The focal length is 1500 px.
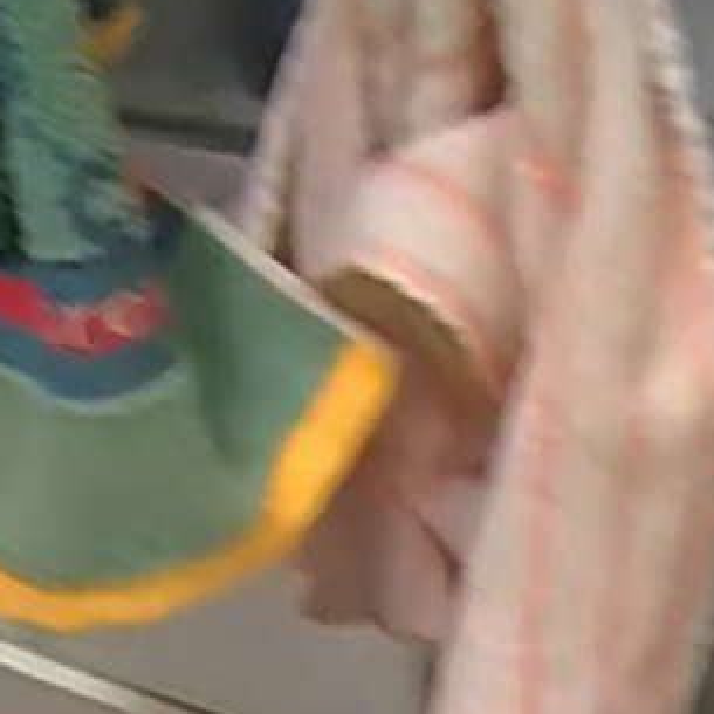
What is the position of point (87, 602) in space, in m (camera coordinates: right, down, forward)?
(-0.079, 0.072, 0.444)

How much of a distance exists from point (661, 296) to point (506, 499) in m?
0.072

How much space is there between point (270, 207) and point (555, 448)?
0.377 ft

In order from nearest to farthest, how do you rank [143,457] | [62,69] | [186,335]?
[62,69], [143,457], [186,335]

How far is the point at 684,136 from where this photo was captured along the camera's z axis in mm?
383

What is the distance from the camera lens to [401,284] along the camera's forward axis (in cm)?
39.2

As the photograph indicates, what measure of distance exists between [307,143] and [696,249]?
0.120 meters

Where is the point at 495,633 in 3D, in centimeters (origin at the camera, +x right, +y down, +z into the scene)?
(4.0, 7.9, 42.9)

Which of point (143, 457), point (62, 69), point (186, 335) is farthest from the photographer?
point (186, 335)

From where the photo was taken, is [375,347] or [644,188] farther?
[375,347]

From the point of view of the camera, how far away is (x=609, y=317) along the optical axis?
390 mm

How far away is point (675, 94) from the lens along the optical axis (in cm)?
38.0

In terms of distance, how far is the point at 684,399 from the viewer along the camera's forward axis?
40.1cm

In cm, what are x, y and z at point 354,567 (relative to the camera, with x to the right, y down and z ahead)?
(-0.1, 7.5, 53.9)

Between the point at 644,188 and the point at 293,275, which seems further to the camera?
the point at 293,275

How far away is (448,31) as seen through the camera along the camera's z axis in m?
0.387

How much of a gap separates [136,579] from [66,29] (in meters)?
0.159

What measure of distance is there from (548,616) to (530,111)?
14.4 cm

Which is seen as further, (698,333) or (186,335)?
(186,335)

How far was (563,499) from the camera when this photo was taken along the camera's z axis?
410 mm

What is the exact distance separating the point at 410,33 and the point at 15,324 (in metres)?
0.138

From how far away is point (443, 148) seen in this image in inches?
15.87

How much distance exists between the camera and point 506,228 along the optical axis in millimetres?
400
